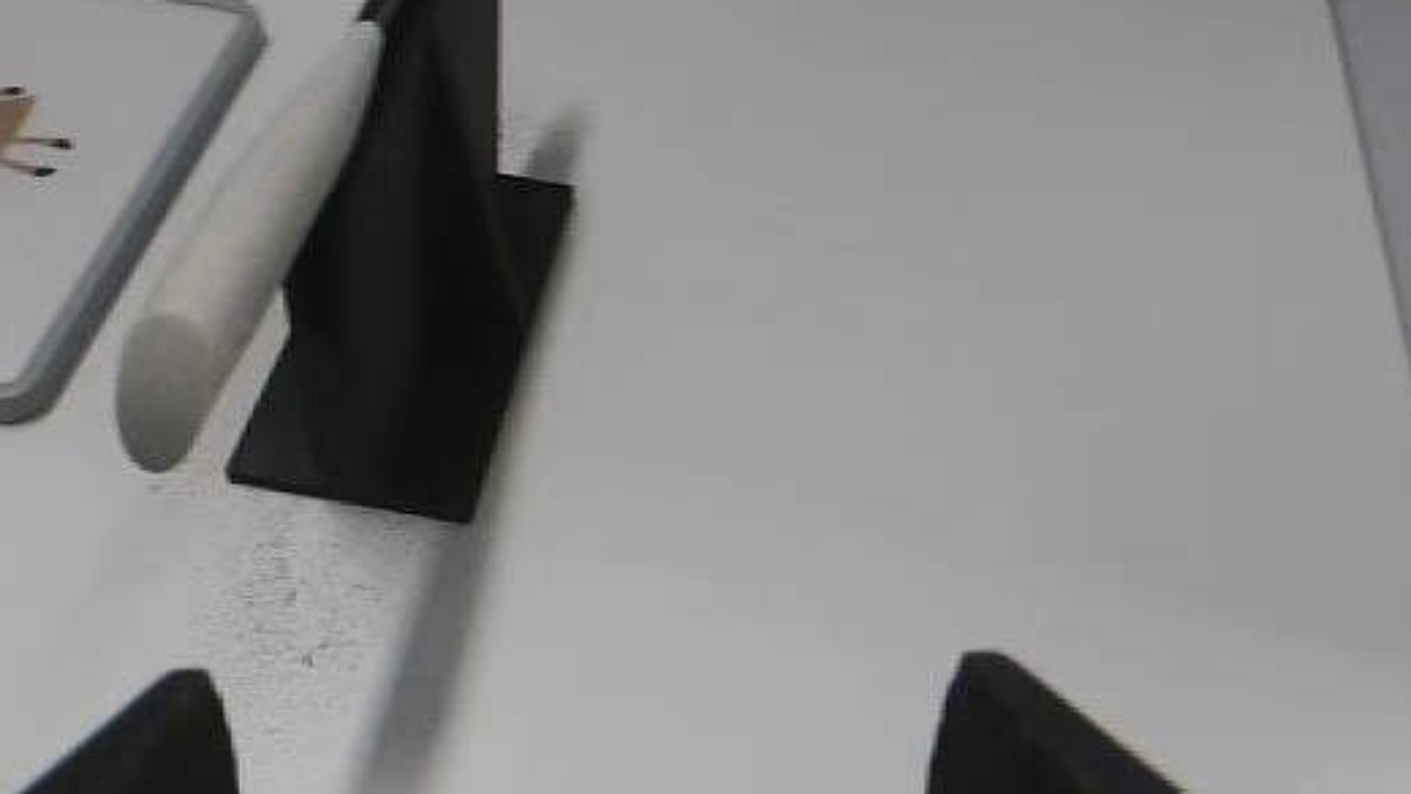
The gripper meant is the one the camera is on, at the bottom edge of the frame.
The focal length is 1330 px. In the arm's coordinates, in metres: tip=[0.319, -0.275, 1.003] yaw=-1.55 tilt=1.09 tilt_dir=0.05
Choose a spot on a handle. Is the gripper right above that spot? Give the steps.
Handle: at (251, 240)
Spot straight below the gripper: below the image
Error right in the image ≈ -0.070 m
Error up in the image ≈ 0.155 m
Image right, in the arm's axes = (cos(yaw), sin(yaw)) = (cos(-1.55), sin(-1.55)) = (0.021, -1.000)
Image up, in the arm's axes = (-sin(yaw), cos(yaw)) = (1.000, 0.021)
Move = error right · image right + error up · image up = -0.070 · (0.021, -1.000) + 0.155 · (1.000, 0.021) = (0.154, 0.073) m
New position = tip + move = (0.319, -0.275) + (0.154, 0.073) = (0.473, -0.202) m
Distance to move = √(0.154² + 0.073²) = 0.170 m
Lined up (within 0.02 m)? 0.170 ≥ 0.02, so no
